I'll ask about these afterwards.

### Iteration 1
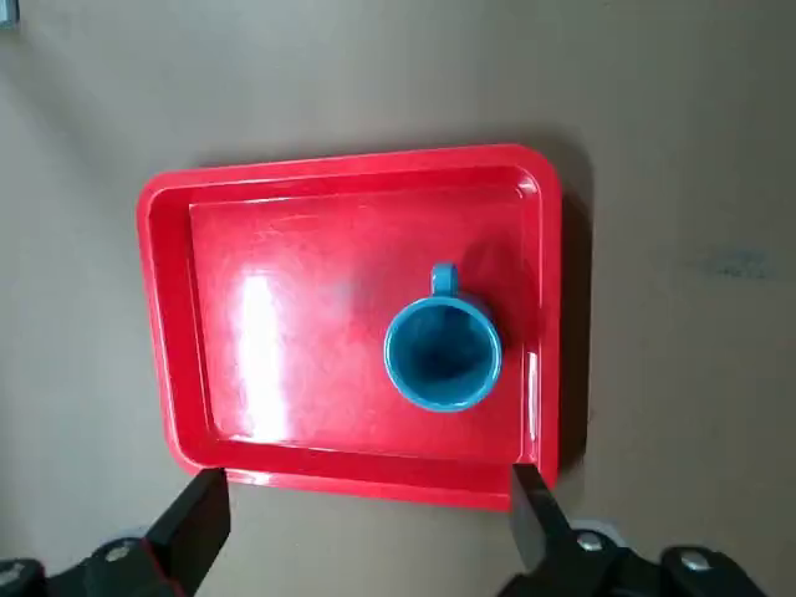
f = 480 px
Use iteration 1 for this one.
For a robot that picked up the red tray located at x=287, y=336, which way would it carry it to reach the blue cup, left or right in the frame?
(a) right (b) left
a


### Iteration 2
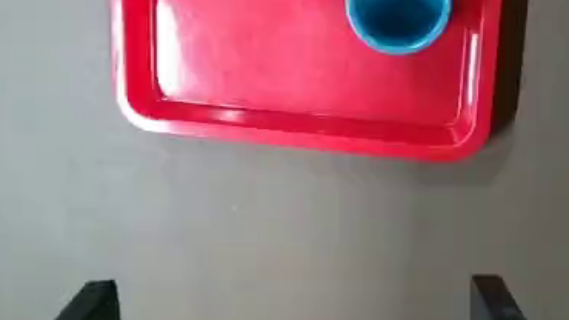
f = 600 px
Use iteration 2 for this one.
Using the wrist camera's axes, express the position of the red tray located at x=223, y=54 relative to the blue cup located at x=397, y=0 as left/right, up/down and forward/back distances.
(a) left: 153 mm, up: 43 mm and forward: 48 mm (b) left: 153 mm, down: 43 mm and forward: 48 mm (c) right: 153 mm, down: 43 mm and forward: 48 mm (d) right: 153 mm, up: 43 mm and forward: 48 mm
b

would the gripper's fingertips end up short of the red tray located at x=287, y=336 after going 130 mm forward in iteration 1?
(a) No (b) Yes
b

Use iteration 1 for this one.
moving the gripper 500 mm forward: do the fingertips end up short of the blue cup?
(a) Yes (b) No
b

